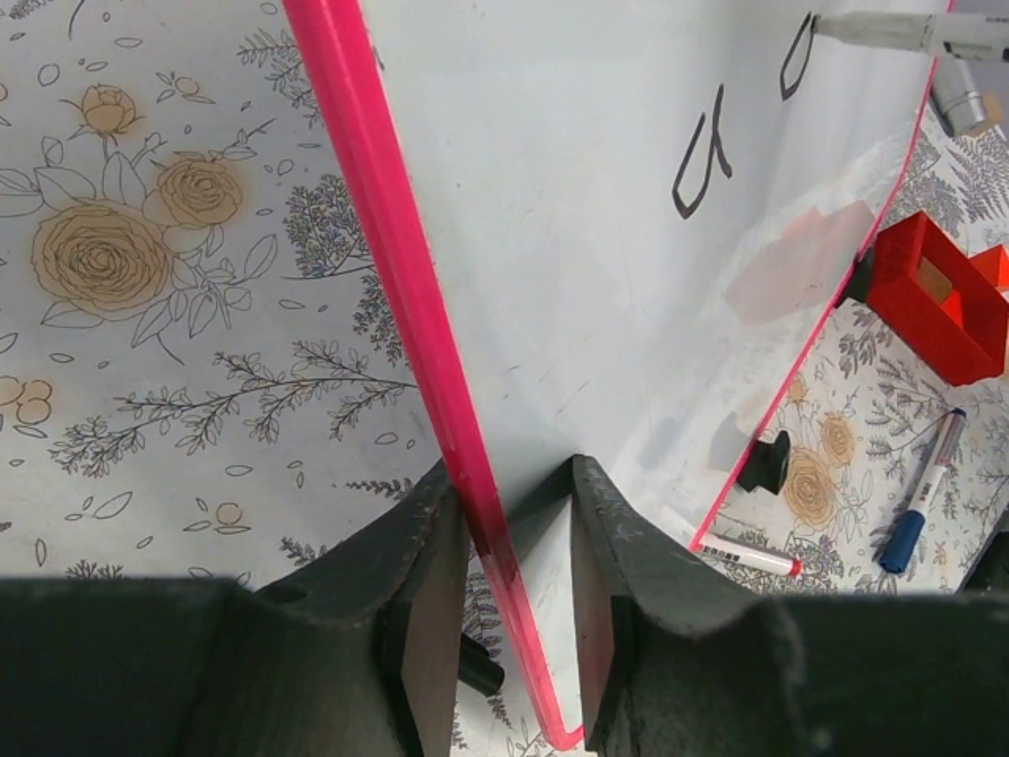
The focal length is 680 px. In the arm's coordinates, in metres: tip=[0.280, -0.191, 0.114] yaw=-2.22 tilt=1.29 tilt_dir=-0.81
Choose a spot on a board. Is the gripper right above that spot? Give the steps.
Board: pixel (623, 161)
Spot straight below the gripper: (516, 471)
Offset right in the image ≈ -0.006 m (measured in the arm's xy plane; from this camera angle, the point appears right of the landing spot)
Offset up in the image ≈ 0.043 m
Image right, in the arm's axes = (cos(yaw), sin(yaw)) = (cos(-2.22), sin(-2.22)) = (-0.605, -0.797)
Image up, in the arm's axes = (-sin(yaw), cos(yaw)) = (0.797, -0.605)
Move = offset right * image right + offset up * image up = -0.006 * (-0.605, -0.797) + 0.043 * (0.797, -0.605) = (0.038, -0.021) m
Target = tip + move = (0.280, -0.191) + (0.038, -0.021) = (0.318, -0.212) m
Distance to move = sqrt(0.038^2 + (-0.021)^2) = 0.043 m
Lined up (within 0.02 m)? 0.043 >= 0.02, so no
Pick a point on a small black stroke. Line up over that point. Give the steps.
Small black stroke: pixel (716, 141)
Spot straight below the gripper: (516, 471)
Offset right in the image ≈ 0.028 m
Offset up in the image ≈ 0.069 m
Image right, in the arm's axes = (cos(yaw), sin(yaw)) = (cos(-2.22), sin(-2.22)) = (-0.605, -0.797)
Image up, in the arm's axes = (-sin(yaw), cos(yaw)) = (0.797, -0.605)
Move = offset right * image right + offset up * image up = 0.028 * (-0.605, -0.797) + 0.069 * (0.797, -0.605) = (0.038, -0.064) m
Target = tip + move = (0.280, -0.191) + (0.038, -0.064) = (0.318, -0.255) m
Distance to move = sqrt(0.038^2 + (-0.064)^2) = 0.074 m
Lined up before the move (within 0.02 m)? 0.074 >= 0.02, so no
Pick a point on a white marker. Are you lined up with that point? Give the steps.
White marker: pixel (976, 38)
Spot straight below the gripper: (516, 471)
Offset right in the image ≈ 0.087 m
Offset up in the image ≈ 0.102 m
Image right, in the arm's axes = (cos(yaw), sin(yaw)) = (cos(-2.22), sin(-2.22)) = (-0.605, -0.797)
Image up, in the arm's axes = (-sin(yaw), cos(yaw)) = (0.797, -0.605)
Move = offset right * image right + offset up * image up = 0.087 * (-0.605, -0.797) + 0.102 * (0.797, -0.605) = (0.029, -0.131) m
Target = tip + move = (0.280, -0.191) + (0.029, -0.131) = (0.309, -0.322) m
Distance to move = sqrt(0.029^2 + (-0.131)^2) = 0.134 m
Lined up (within 0.02 m)? 0.134 >= 0.02, so no
